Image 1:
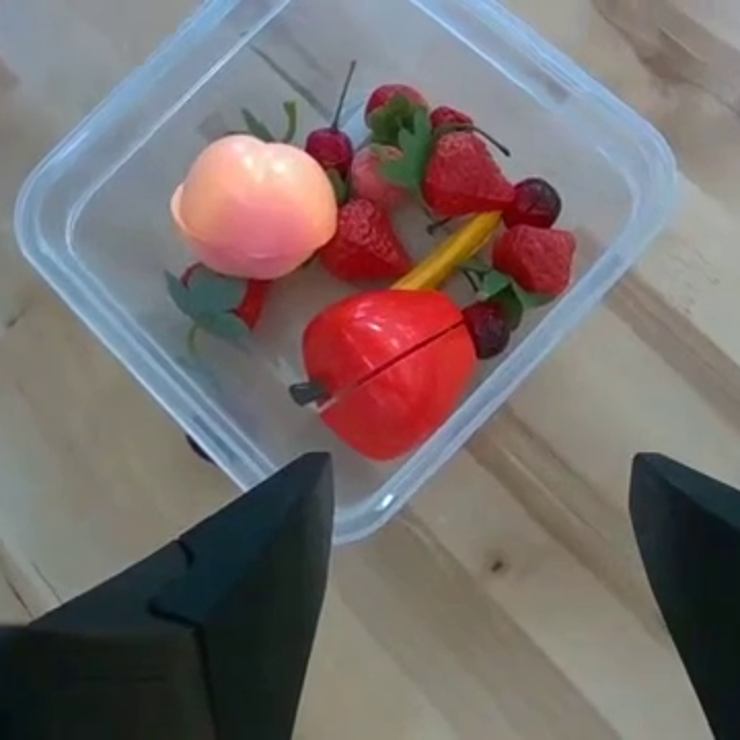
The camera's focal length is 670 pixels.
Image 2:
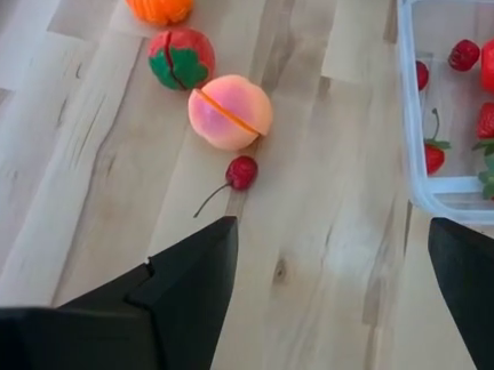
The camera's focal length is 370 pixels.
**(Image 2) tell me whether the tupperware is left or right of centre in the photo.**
Right

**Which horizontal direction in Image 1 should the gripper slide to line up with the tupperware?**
Left

